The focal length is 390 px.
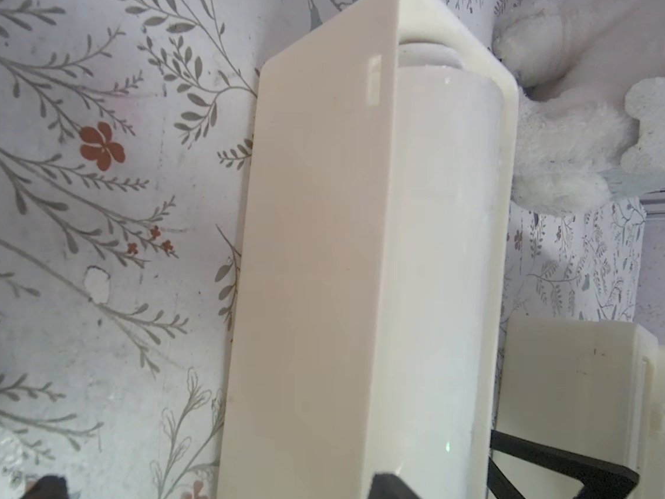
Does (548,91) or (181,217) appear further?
(548,91)

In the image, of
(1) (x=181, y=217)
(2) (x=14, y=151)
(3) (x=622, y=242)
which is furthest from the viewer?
(3) (x=622, y=242)

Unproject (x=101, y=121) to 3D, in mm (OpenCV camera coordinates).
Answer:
(-75, -40, 117)

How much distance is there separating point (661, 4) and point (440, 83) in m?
0.243

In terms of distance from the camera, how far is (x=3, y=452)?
0.092 m

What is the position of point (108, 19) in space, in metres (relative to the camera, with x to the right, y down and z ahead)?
(-0.073, -0.072, 0.120)

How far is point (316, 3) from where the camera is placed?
0.644 ft

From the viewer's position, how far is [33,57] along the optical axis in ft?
0.333

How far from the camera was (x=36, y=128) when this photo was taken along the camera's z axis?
101mm

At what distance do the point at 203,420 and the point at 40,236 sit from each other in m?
0.089

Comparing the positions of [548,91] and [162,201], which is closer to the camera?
[162,201]

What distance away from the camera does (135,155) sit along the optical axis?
12.6cm

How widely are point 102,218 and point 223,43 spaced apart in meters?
0.084

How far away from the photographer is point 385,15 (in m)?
0.129

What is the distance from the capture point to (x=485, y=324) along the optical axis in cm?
16.9

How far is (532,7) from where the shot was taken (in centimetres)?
33.7

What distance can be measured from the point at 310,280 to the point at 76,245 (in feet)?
0.254

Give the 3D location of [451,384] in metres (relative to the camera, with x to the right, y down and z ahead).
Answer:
(0.039, 0.044, 0.148)

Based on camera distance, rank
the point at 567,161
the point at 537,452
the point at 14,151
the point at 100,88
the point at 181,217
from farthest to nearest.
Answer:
1. the point at 567,161
2. the point at 537,452
3. the point at 181,217
4. the point at 100,88
5. the point at 14,151

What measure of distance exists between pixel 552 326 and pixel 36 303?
36.5 centimetres

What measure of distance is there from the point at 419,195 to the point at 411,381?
56 millimetres

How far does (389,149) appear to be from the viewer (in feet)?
0.402

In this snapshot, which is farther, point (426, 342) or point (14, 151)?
point (426, 342)
